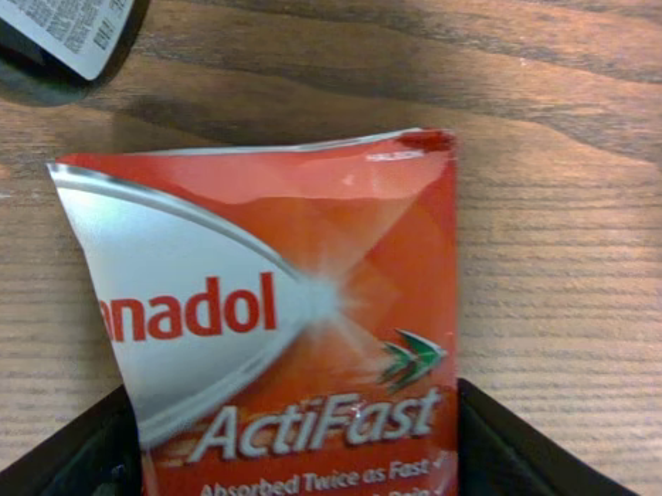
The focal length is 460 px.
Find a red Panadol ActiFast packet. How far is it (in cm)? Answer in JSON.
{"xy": [282, 298], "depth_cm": 7.4}
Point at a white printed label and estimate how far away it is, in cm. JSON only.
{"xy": [43, 21], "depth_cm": 7.1}
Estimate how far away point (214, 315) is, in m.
0.07
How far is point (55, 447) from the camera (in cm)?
6.5
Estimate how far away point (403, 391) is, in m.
0.08
